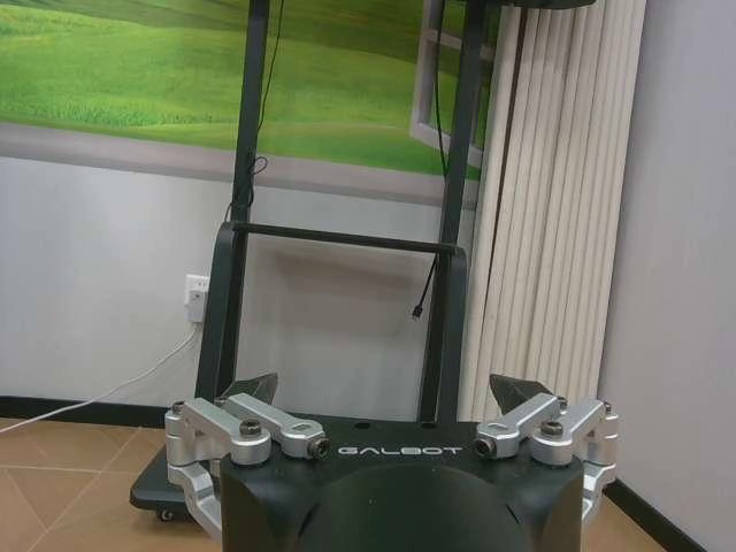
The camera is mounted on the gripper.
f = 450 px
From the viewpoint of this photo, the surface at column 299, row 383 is 125.6 cm away.
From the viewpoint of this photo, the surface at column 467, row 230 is 123.8 cm away.
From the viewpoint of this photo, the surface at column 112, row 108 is 113.3 cm away.
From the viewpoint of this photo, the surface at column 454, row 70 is 119.6 cm away.
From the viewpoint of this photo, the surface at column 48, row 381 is 120.3 cm away.
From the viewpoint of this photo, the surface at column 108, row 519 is 85.7 cm away.
